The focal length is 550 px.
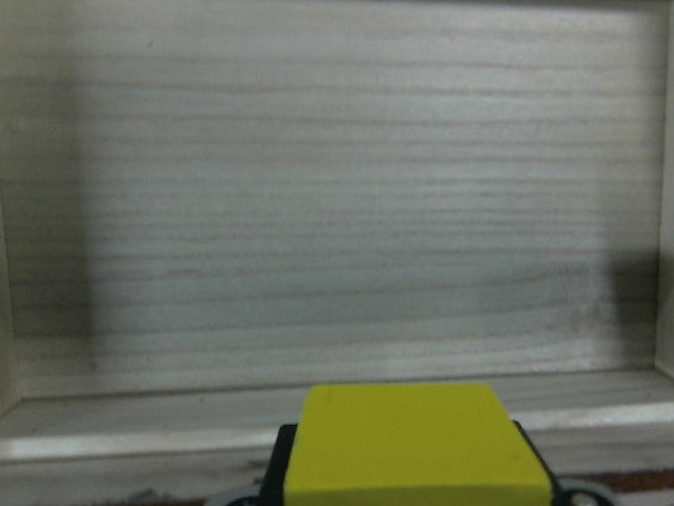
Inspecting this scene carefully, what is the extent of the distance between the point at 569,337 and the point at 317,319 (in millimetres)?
105

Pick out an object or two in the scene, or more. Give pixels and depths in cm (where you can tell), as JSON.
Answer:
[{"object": "block", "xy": [414, 467], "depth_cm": 10.6}, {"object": "bare drawer floor", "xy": [327, 203]}]

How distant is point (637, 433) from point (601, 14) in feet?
0.525

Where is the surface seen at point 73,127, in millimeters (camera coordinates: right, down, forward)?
(-95, -45, 202)

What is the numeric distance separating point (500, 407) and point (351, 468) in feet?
0.140

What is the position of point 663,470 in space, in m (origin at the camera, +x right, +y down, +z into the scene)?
(0.100, 0.067, 0.166)

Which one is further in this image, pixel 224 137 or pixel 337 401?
pixel 224 137

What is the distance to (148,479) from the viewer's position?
0.548 ft

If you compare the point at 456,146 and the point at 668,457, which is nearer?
the point at 668,457

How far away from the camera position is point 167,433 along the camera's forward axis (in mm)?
181

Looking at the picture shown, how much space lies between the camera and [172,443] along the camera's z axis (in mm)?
181

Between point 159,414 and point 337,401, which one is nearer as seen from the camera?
point 337,401

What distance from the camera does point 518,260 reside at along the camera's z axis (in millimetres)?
221

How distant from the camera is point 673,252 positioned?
220 mm

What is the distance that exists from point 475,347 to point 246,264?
3.82 inches

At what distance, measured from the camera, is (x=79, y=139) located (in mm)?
202

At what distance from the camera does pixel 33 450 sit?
0.178 metres

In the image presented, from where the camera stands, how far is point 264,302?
0.209 metres
